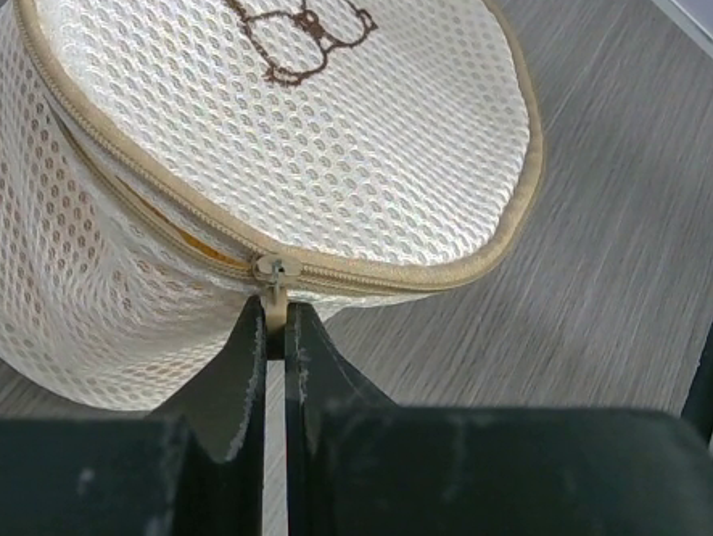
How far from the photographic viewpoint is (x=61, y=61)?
5.01 inches

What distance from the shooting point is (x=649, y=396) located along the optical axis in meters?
0.372

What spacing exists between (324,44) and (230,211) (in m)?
0.064

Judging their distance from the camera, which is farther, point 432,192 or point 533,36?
point 533,36

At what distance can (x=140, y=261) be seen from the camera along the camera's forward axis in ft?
0.478

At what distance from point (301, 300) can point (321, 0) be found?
0.091 metres

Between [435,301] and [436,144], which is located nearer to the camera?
[436,144]

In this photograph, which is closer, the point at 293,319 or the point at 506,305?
the point at 293,319

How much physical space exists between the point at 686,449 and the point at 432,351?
0.938 feet

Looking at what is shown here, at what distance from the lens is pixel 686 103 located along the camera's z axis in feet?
1.531

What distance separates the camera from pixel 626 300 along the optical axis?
38.5 cm

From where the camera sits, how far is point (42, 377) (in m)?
0.225

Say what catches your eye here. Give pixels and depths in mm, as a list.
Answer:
- bra [190, 239]: 135 mm

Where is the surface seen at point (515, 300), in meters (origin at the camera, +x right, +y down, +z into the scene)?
(0.085, 0.017, 0.351)

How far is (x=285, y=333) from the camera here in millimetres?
123

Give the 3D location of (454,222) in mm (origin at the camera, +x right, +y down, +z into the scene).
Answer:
(25, -12, 168)

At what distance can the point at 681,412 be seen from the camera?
37.9 cm

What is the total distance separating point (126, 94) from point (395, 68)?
84 millimetres
